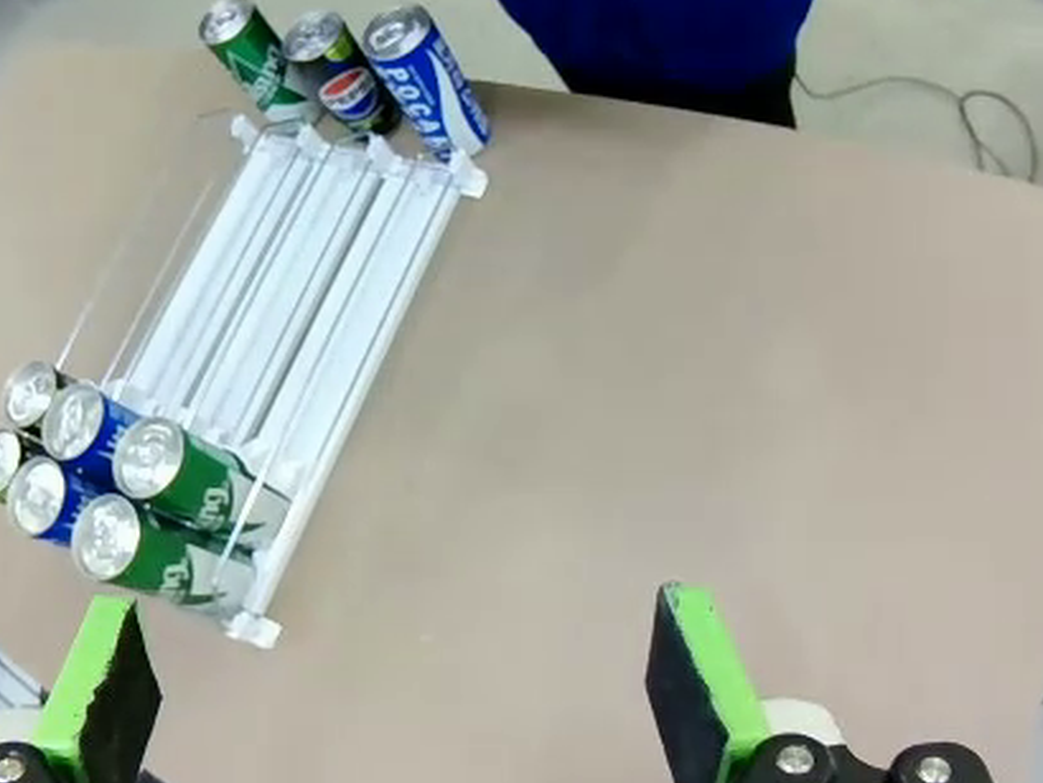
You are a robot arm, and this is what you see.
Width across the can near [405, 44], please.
around 4.9 centimetres
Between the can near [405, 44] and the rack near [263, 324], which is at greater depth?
the rack
